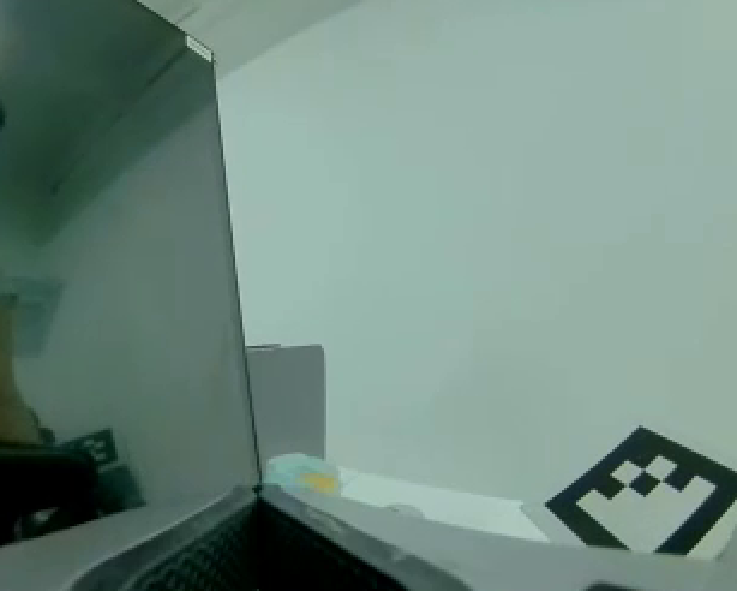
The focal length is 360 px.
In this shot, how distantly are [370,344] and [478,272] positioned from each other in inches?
18.40

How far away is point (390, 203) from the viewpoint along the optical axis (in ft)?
4.63

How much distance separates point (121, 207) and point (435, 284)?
1248 mm

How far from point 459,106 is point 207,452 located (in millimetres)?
1465

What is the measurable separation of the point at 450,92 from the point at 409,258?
0.65 m

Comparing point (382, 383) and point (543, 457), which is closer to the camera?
point (543, 457)

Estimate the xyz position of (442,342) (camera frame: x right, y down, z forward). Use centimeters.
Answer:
(26.2, 16.1, 130.4)

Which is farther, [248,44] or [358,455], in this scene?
[248,44]

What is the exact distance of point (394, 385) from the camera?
53.49 inches

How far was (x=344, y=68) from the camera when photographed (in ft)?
4.96

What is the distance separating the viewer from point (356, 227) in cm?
146.0

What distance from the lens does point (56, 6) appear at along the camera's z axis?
9.9 centimetres

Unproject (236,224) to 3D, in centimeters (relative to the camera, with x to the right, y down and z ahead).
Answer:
(-64.2, -36.4, 170.4)

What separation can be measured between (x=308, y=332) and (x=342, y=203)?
0.56m

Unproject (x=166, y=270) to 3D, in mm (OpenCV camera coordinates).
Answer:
(-89, -12, 145)

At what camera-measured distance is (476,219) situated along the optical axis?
128.6 centimetres

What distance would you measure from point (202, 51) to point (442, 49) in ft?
4.83

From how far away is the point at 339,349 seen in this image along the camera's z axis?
145.6 cm

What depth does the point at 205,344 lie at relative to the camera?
158 millimetres

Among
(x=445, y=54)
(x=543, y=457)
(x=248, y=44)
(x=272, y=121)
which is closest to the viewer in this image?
(x=543, y=457)

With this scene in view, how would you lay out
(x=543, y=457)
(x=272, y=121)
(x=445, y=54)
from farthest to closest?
(x=272, y=121) → (x=445, y=54) → (x=543, y=457)

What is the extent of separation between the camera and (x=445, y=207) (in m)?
1.33
